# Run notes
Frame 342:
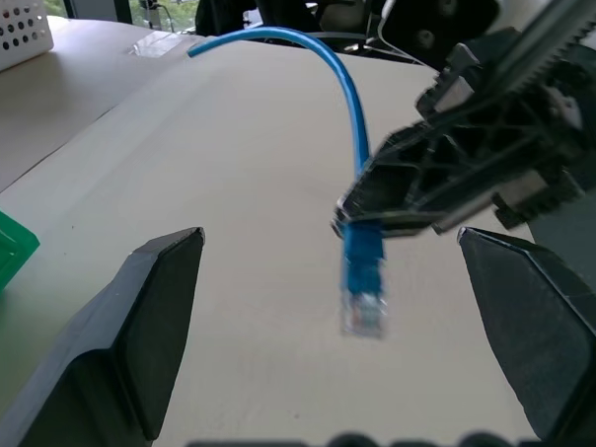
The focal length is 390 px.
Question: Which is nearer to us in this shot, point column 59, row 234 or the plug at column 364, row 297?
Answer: The plug at column 364, row 297.

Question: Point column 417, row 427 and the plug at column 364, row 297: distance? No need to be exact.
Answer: 4 in.

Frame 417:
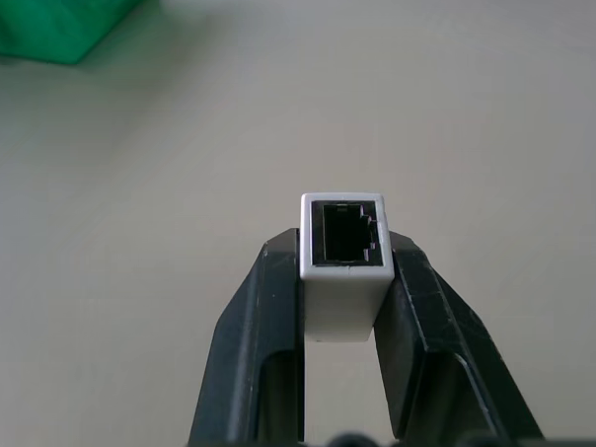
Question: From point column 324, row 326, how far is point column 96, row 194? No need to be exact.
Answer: 4 in.

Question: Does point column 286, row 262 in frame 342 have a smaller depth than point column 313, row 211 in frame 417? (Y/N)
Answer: N.

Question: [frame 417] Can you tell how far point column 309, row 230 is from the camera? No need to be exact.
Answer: 3 in.

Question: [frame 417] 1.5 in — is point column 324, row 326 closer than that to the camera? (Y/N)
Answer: N.

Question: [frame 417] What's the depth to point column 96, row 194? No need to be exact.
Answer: 6 in.

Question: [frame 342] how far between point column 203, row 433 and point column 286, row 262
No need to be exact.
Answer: 4 in.

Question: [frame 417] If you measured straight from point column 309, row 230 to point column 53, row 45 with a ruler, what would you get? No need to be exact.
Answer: 7 in.

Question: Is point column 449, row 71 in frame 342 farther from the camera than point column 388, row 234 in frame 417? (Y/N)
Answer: Y.

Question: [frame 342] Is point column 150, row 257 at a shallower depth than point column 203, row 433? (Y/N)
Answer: Y.

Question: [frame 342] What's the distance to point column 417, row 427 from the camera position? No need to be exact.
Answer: 7 in.

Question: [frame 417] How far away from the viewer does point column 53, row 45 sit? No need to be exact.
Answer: 7 in.

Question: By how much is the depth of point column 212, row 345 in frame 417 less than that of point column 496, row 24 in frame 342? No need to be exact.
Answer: 4 in.

